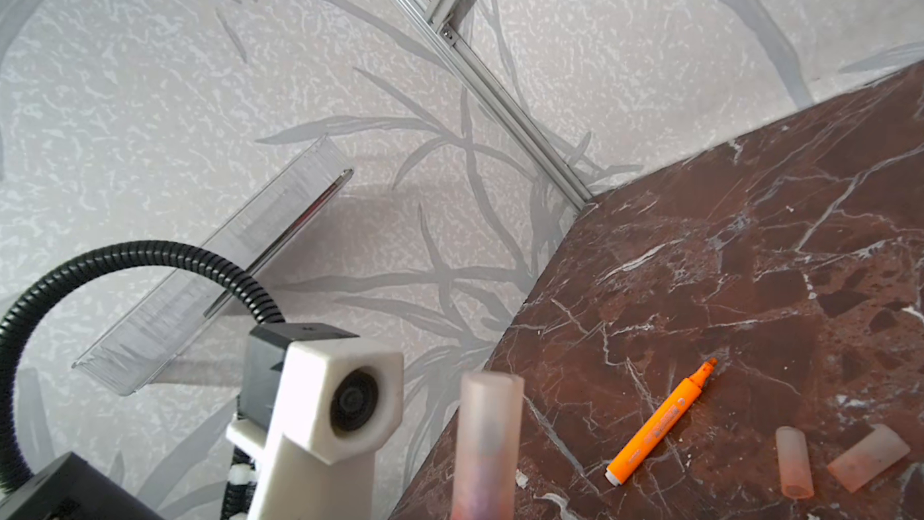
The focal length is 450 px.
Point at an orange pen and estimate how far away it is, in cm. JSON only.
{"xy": [688, 391], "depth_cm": 35.2}
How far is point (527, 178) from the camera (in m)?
0.836
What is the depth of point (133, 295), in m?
0.560
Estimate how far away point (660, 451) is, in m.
0.350
